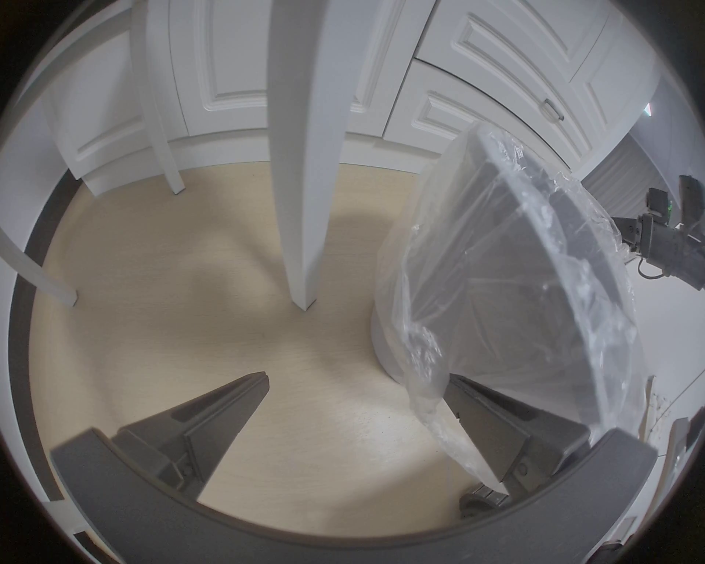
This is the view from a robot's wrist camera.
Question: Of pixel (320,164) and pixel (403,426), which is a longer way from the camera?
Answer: pixel (403,426)

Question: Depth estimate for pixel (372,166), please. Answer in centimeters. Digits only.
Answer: 43.3

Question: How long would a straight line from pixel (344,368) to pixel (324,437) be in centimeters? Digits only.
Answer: 9.4

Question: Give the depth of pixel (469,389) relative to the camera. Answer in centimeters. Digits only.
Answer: 6.7

